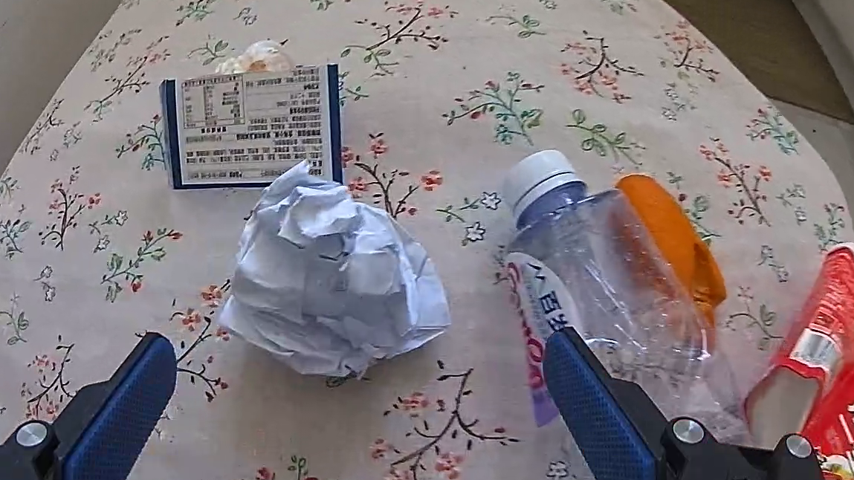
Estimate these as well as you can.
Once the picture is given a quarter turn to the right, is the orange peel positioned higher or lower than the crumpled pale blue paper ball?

lower

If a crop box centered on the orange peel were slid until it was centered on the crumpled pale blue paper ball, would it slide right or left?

left

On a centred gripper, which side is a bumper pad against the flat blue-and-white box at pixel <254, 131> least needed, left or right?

right

